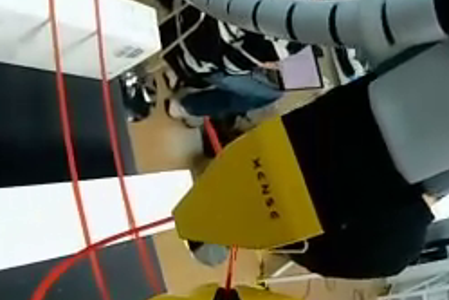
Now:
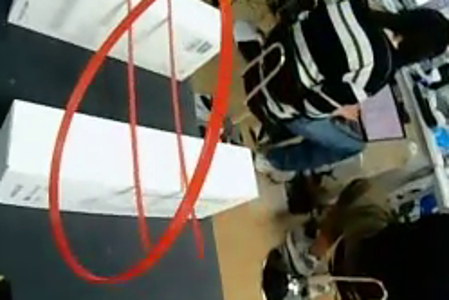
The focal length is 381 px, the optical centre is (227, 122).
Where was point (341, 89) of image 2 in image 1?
[262, 46]
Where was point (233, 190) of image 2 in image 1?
hidden
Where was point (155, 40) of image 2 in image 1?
[84, 50]
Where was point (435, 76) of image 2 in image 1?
hidden
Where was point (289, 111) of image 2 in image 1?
[207, 66]
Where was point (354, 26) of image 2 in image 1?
out of view
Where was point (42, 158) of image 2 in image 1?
out of view
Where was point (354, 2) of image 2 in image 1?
out of view
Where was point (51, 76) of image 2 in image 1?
out of view
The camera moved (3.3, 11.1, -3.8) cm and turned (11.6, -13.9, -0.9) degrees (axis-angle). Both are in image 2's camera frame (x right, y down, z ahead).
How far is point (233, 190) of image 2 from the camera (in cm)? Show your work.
Match in image 1: hidden, so can't triangulate
Depth by eye ~ 41.2 cm
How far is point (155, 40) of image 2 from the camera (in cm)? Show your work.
Match in image 1: (84, 50)
Lens distortion: too large to triangulate
Depth by eye ~ 48.9 cm
